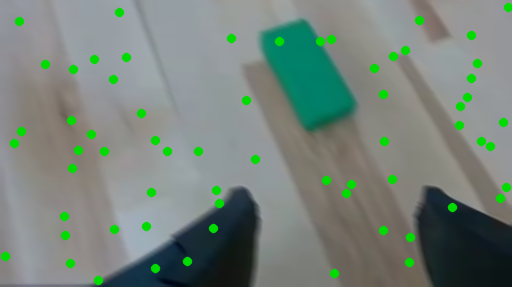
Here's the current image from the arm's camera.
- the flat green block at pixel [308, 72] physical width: 1.2 inches
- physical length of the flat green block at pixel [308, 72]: 2.5 inches
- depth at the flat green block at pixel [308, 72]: 8.5 inches
